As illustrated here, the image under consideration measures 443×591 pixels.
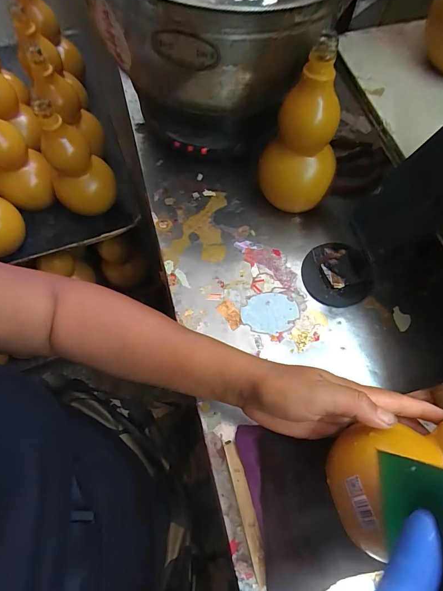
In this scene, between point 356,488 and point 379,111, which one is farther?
point 379,111

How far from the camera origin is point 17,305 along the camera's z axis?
27.4 cm

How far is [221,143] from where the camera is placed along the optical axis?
0.478 m

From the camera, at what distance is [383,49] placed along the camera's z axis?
0.426 m

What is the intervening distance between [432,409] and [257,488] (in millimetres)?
163

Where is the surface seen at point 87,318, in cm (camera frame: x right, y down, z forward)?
(-11.9, 2.7, 30.3)

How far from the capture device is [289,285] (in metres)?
0.419

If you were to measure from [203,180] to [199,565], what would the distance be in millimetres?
507

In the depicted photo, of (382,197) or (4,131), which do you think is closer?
(382,197)

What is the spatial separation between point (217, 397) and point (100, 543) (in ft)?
0.560

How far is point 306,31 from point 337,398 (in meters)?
0.372

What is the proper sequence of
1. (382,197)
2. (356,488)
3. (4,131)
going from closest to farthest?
(356,488) → (382,197) → (4,131)

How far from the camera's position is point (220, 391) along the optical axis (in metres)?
0.268

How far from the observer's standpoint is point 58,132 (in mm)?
520

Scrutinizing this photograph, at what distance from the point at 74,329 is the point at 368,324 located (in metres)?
0.334

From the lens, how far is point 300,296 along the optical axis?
1.353ft

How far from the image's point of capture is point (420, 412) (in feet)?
0.761

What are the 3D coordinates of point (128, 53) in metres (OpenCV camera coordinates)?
(-0.096, -0.249, 0.414)

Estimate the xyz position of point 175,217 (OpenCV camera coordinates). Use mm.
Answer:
(-58, -94, 471)

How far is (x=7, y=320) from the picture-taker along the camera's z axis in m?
0.266

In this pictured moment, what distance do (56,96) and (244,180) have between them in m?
0.326

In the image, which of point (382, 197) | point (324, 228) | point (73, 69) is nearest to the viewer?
point (382, 197)
